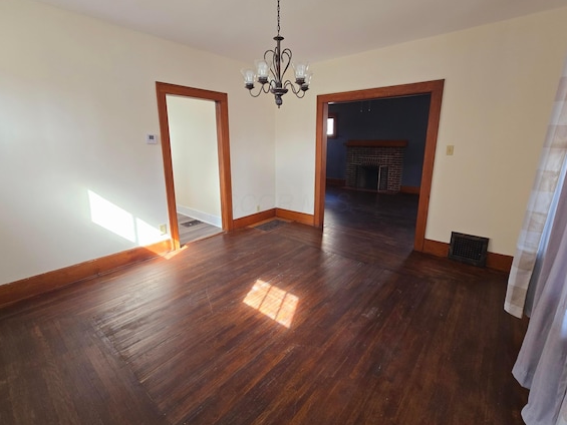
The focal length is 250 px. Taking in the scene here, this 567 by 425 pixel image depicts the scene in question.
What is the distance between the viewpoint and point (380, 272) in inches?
111

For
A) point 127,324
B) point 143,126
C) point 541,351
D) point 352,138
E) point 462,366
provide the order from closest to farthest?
point 541,351 < point 462,366 < point 127,324 < point 143,126 < point 352,138

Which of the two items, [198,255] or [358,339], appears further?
[198,255]

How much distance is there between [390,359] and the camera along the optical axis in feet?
5.59

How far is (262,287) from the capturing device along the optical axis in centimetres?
255

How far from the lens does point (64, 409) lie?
1.42 m

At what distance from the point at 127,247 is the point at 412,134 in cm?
711

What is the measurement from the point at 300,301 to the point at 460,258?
6.92 feet

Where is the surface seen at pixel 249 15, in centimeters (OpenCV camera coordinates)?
(-32, -185, 231)

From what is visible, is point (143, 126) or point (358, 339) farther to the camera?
point (143, 126)

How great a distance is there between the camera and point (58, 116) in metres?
2.35

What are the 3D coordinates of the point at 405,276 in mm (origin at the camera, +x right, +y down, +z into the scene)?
(1310, 674, 2736)

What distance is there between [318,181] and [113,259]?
118 inches

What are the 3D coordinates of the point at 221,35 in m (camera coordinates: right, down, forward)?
(-0.70, -1.99, 2.78)

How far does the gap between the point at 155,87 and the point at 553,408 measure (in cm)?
399

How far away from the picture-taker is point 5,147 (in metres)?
2.14

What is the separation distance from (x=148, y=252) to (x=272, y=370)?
90.5 inches

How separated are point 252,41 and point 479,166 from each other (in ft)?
9.76

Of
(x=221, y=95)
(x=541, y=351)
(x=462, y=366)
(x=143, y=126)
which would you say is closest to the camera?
(x=541, y=351)

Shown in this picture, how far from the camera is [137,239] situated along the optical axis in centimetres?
309

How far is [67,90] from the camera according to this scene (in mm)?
2356

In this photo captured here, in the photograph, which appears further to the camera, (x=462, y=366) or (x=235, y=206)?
(x=235, y=206)

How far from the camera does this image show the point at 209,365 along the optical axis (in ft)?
5.49
